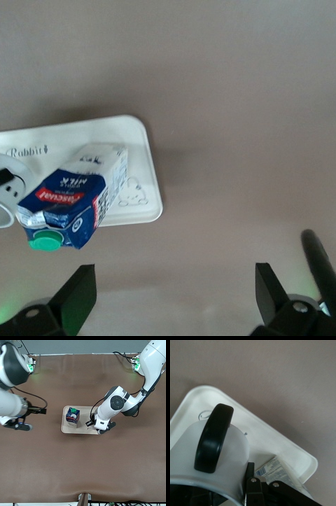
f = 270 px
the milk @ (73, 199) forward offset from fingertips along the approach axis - 15.8 centimeters
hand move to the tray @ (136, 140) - 8.7 centimeters to the left, then 7.3 centimeters up, then 32.3 centimeters forward
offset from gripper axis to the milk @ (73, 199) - 12.9 centimeters to the left, then 0.6 centimeters up
